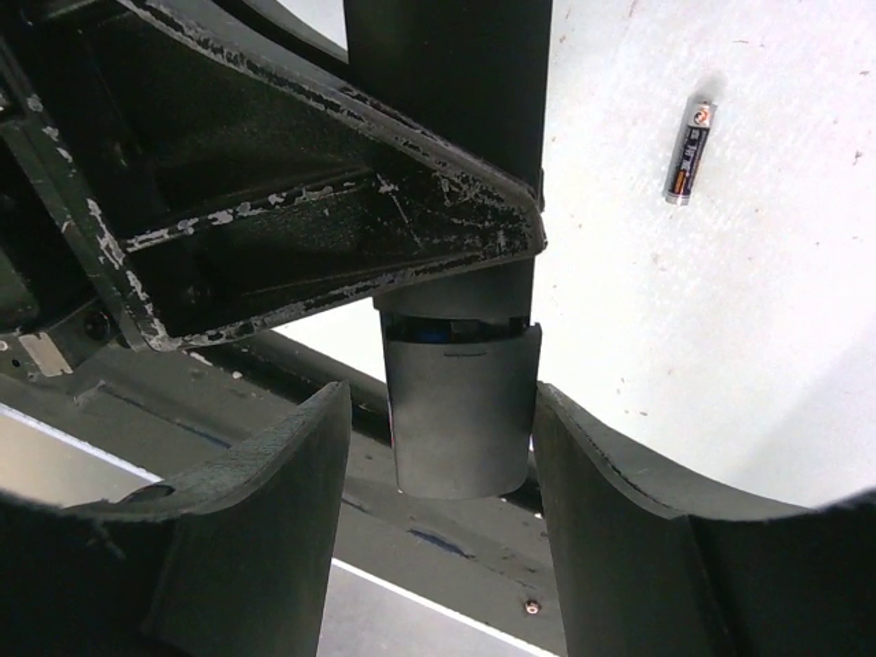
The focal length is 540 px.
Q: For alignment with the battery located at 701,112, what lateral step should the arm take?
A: Right: 10.7 cm.
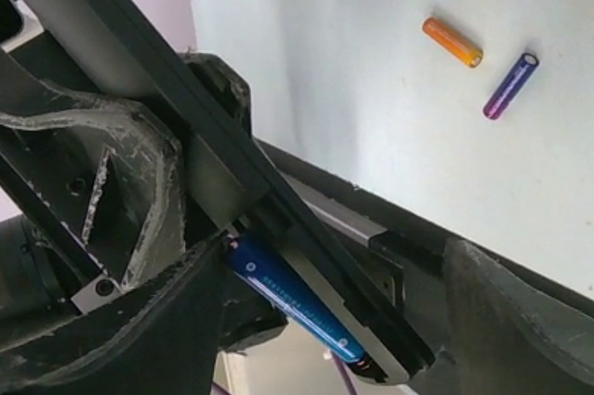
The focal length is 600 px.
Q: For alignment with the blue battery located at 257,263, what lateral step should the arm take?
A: Left: 1.9 cm.
